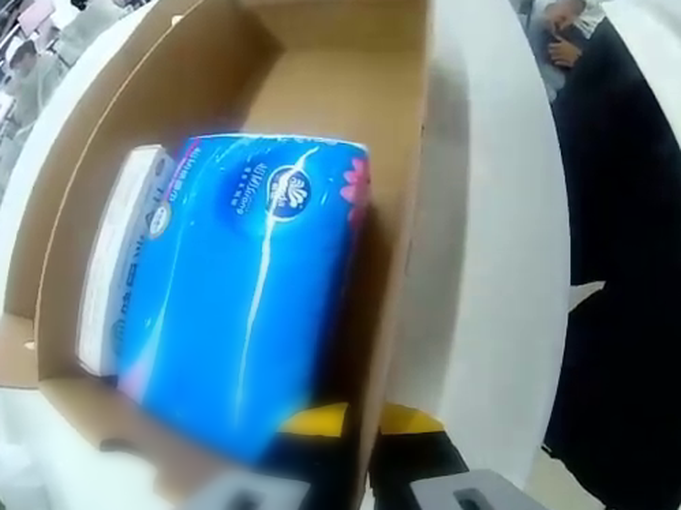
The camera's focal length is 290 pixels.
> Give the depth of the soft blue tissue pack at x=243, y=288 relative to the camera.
9.5 cm
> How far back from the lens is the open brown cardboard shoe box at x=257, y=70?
20.2 cm
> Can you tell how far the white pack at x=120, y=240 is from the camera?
10.5 cm
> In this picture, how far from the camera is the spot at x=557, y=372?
12.2 cm
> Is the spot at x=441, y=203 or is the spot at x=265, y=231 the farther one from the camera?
The spot at x=441, y=203
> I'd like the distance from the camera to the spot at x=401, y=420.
7.9 cm
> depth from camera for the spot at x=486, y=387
12.9 cm
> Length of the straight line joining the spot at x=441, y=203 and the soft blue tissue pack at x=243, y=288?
11.8 cm
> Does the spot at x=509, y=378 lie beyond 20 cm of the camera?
No
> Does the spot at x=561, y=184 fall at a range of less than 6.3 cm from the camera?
No
